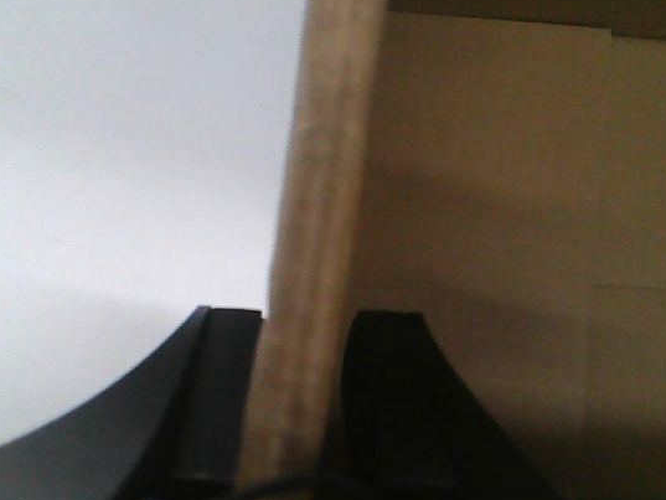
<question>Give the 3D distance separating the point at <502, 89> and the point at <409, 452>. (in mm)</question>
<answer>The distance is about 253 millimeters.</answer>
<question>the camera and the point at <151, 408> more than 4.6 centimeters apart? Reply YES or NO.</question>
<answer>YES.</answer>
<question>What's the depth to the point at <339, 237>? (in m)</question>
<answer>0.072 meters, roughly.</answer>
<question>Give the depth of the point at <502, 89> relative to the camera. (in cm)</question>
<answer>Estimated at 29.8 centimeters.</answer>
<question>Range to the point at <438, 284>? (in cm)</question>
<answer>Around 28.7 centimeters.</answer>
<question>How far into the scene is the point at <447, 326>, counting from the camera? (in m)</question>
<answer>Estimated at 0.286 meters.</answer>
